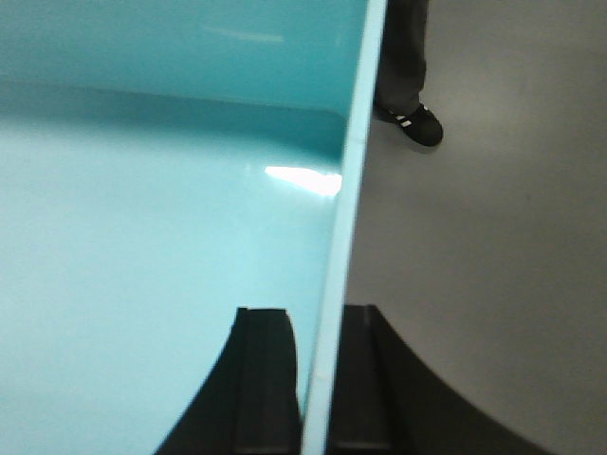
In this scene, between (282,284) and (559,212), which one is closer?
(282,284)

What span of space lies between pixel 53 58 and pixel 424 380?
0.23 m

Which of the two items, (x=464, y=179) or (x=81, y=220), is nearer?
(x=81, y=220)

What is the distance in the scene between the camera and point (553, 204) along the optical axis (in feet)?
3.93

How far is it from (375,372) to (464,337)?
1123 mm

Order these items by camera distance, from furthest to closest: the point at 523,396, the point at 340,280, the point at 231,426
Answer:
the point at 523,396, the point at 340,280, the point at 231,426

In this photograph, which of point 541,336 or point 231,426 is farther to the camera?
point 541,336

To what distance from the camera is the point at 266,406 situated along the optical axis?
0.08m

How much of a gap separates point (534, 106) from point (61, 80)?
1284 mm

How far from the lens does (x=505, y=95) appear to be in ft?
4.14

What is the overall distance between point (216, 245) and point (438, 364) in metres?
1.05

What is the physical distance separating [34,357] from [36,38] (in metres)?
0.15

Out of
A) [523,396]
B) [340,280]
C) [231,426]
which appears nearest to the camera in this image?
[231,426]

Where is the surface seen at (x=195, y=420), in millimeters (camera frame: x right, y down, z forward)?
(-17, 33, 76)

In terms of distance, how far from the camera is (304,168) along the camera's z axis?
224mm

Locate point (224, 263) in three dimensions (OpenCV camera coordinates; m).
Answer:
(-0.035, 0.023, 0.208)

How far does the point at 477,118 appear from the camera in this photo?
125.3cm

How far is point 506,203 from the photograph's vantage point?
1200 mm

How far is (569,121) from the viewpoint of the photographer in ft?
4.09

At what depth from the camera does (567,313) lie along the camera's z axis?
1.14m

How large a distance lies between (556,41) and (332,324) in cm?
148.5

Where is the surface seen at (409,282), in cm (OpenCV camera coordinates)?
(26.5, 17.7, 117.0)

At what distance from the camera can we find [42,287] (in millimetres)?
205
